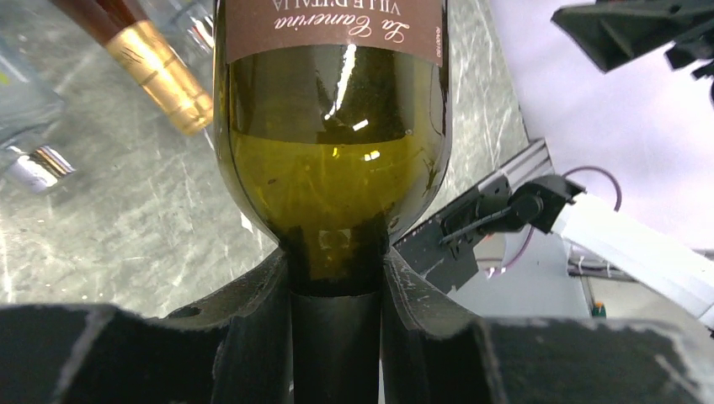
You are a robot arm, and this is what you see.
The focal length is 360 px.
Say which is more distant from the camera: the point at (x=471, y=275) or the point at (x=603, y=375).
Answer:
the point at (x=471, y=275)
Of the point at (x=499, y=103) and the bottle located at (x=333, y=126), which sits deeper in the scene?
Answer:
the point at (x=499, y=103)
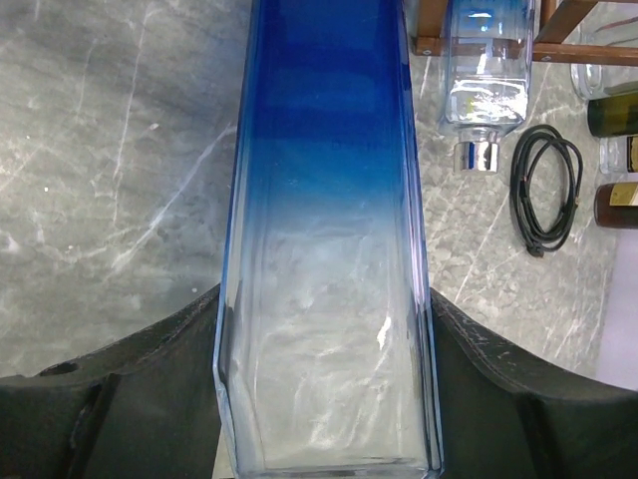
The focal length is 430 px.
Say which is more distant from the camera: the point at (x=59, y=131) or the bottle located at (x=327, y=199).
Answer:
the point at (x=59, y=131)
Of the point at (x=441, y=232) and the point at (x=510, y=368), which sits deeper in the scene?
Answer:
the point at (x=441, y=232)
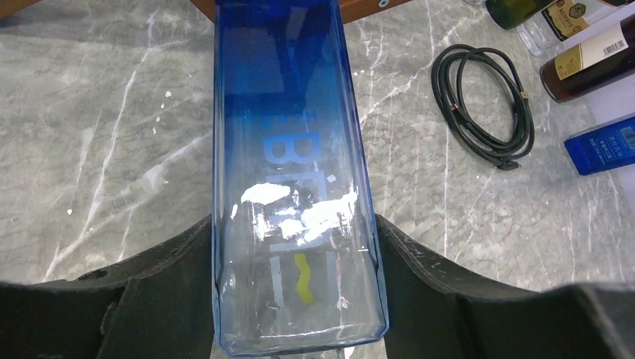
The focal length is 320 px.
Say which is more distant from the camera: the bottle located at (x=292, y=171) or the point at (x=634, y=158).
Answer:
the point at (x=634, y=158)
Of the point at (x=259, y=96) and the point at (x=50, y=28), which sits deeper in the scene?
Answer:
the point at (x=50, y=28)
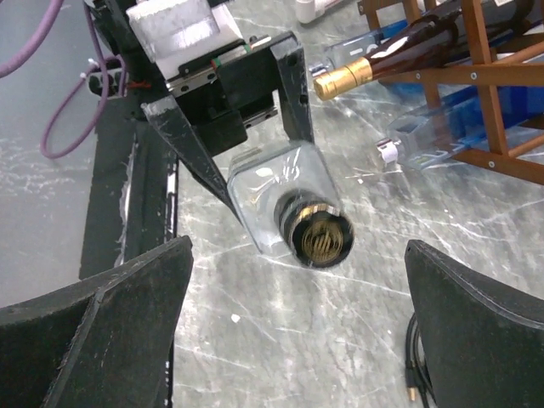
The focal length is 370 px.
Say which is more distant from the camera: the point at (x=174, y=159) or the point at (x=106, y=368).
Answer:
the point at (x=174, y=159)
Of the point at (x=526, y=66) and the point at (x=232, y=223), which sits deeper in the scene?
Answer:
the point at (x=232, y=223)
